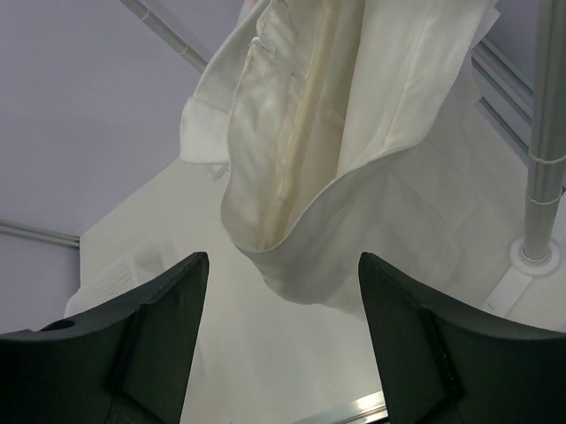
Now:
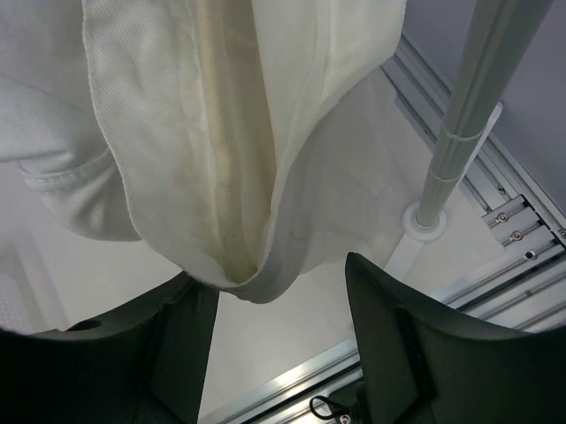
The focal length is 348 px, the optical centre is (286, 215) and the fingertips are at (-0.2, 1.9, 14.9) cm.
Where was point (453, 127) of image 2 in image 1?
[536, 151]
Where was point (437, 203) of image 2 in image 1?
[540, 231]
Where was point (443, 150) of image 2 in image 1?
[533, 174]
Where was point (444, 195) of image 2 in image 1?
[547, 221]
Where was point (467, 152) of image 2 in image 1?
[557, 174]
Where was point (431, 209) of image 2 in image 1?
[534, 238]
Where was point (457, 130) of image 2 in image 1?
[540, 153]
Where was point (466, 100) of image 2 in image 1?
[542, 122]
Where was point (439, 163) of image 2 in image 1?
[532, 187]
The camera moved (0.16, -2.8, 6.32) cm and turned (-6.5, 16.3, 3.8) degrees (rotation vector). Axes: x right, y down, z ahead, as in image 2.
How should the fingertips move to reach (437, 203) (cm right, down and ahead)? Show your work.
In image 1: (540, 231)
Lens distortion: small, but the point shifts too little to triangulate reliably
Depth ≈ 32.2 cm
Right of the camera = (x − centre x) × depth ÷ focal length = (437 − 286) × 32.2 ÷ 348 = 14.0 cm
Down from the camera = (y − centre y) × depth ÷ focal length = (203 − 215) × 32.2 ÷ 348 = -1.1 cm
From the fingertips = (right, down, depth) − fingertips = (14.0, -1.1, 32.2) − (-0.2, 1.9, 14.9) = (14.2, -3.0, 17.3) cm
Is that point where the fingertips would close? no
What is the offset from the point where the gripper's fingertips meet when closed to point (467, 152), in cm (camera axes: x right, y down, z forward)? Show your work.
In image 1: (557, 174)
Lens distortion: small
Without the rotation = (557, 174) rotated by (6.5, -16.3, -3.8) degrees = (424, 130)
Shift in x = 424 − 467 = -43 px
Pixels from centre = 424 − 286 = 138 px
Depth = (focal length × move right − pixels from centre × move ahead) ÷ shift = (348 × 0.16 − 138 × 6.32) ÷ (-43) = (55.68 − 872.16) ÷ (-43) = -816.48 ÷ (-43) = 19.0 cm
Right of the camera = (x − centre x) × depth ÷ focal length = (467 − 286) × 19.0 ÷ 348 = 9.9 cm
Down from the camera = (y − centre y) × depth ÷ focal length = (152 − 215) × 19.0 ÷ 348 = -3.4 cm
From the fingertips = (right, down, depth) − fingertips = (9.9, -3.4, 19.0) − (-0.2, 1.9, 14.9) = (10.1, -5.3, 4.1) cm
Is that point where the fingertips would close? no
